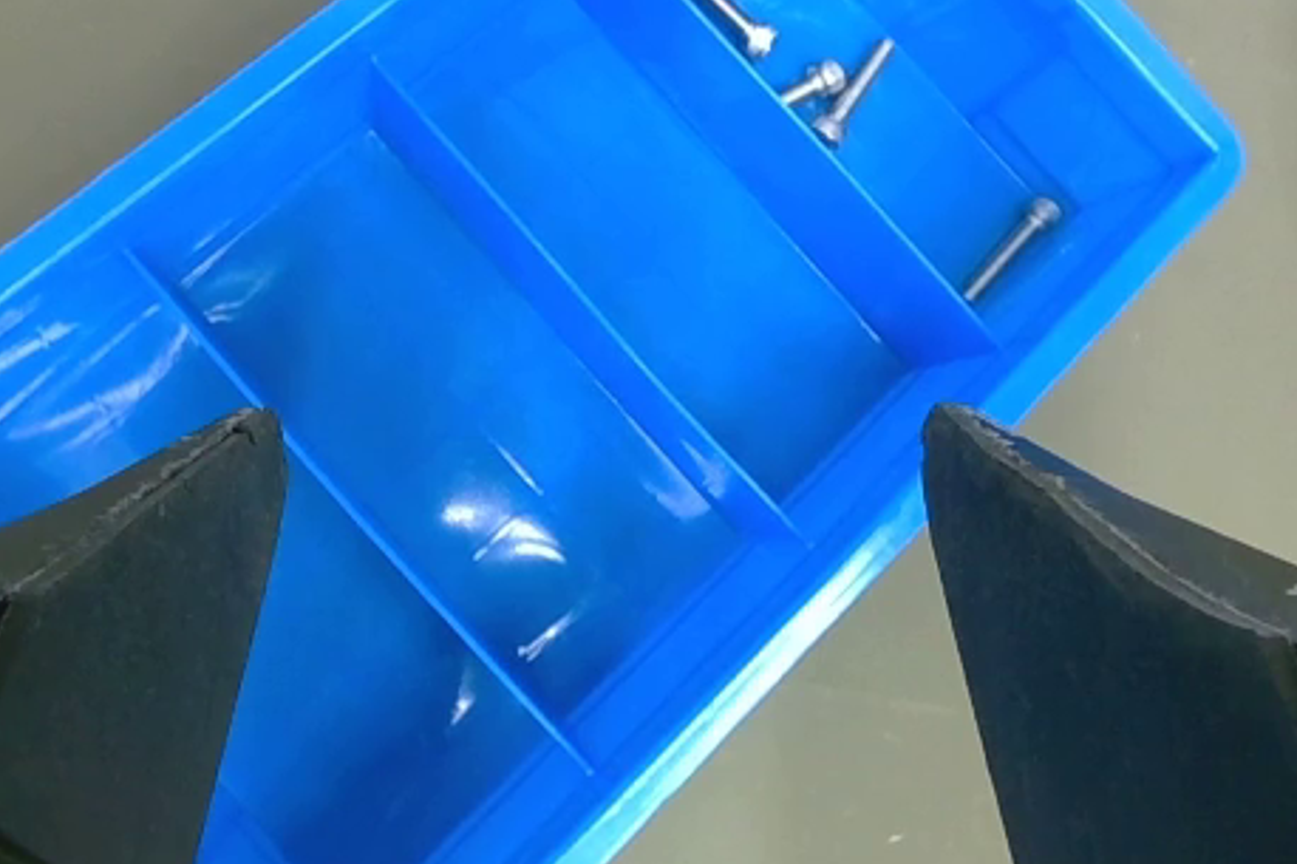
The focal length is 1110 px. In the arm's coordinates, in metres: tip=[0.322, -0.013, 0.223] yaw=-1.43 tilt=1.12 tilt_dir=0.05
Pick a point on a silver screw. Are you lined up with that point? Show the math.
Silver screw: at (751, 26)
Where the gripper would land if lowered straight down: (482, 504)
Gap right in the image ~ 0.087 m
Gap up in the image ~ 0.161 m
Image right, in the arm's axes = (cos(yaw), sin(yaw)) = (cos(-1.43), sin(-1.43)) = (0.140, -0.990)
Image up, in the arm's axes = (-sin(yaw), cos(yaw)) = (0.990, 0.140)
Move = gap right * image right + gap up * image up = 0.087 * (0.140, -0.990) + 0.161 * (0.990, 0.140) = (0.172, -0.064) m
Target = tip + move = (0.322, -0.013) + (0.172, -0.064) = (0.494, -0.077) m
Distance to move = sqrt(0.172**2 + (-0.064)**2) = 0.184 m
Lined up (within 0.02 m)? 0.184 >= 0.02, so no
